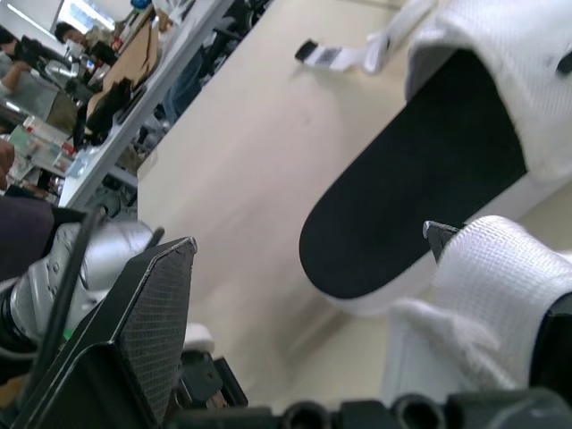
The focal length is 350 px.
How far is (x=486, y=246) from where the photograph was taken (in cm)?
7.8

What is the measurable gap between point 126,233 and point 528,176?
0.19 metres

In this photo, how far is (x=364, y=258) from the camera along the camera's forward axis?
0.17 m

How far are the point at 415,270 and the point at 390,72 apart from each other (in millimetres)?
173

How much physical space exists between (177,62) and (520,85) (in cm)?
106.0

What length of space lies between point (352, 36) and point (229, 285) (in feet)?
0.86

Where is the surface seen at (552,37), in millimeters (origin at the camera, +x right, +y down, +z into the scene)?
(92, -63, 119)

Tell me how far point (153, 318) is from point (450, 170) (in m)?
0.15

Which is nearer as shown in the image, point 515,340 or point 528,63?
point 515,340

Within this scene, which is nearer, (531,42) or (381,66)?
(531,42)

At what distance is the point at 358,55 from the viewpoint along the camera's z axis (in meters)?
0.31

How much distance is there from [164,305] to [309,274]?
0.403ft

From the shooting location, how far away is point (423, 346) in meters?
0.09

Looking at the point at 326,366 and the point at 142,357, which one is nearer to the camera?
the point at 142,357

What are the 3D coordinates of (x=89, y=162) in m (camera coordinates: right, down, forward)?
(-0.639, -0.181, 1.120)

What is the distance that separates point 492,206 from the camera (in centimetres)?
14.4

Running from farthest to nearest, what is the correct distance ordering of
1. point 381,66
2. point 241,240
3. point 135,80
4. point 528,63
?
point 135,80
point 241,240
point 381,66
point 528,63

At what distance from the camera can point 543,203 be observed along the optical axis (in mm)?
149

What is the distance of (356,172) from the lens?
0.20 meters

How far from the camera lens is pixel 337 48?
13.26 inches

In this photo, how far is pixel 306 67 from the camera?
0.37m

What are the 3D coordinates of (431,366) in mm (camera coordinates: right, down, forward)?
(35, 36, 84)

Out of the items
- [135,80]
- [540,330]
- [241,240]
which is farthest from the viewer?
[135,80]
